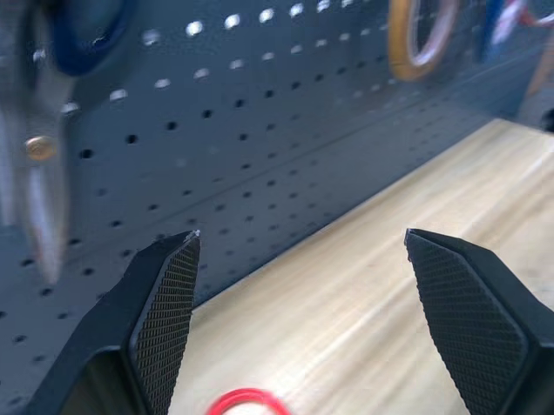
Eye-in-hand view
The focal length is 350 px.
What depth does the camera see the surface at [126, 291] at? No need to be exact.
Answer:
Roughly 7 cm from the viewpoint.
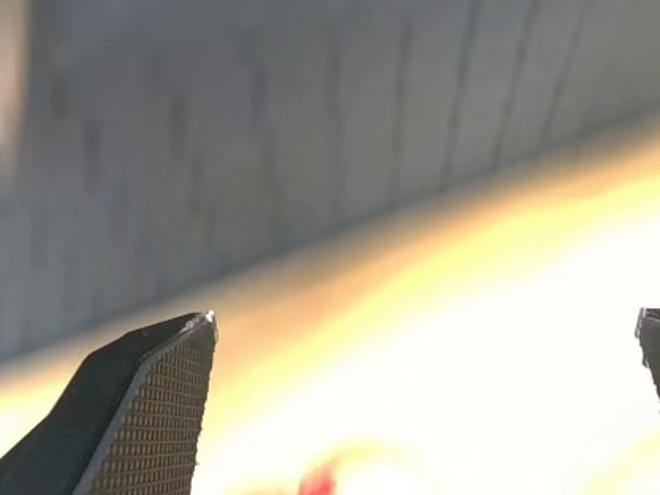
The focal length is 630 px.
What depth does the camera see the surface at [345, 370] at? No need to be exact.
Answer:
Roughly 23 cm from the viewpoint.
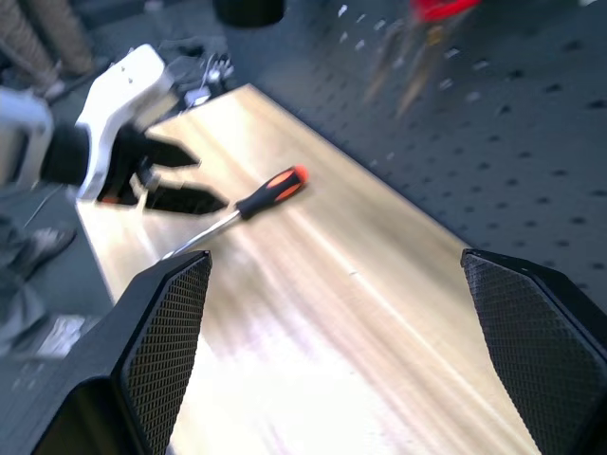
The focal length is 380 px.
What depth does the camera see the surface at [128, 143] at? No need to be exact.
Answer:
Roughly 27 cm from the viewpoint.
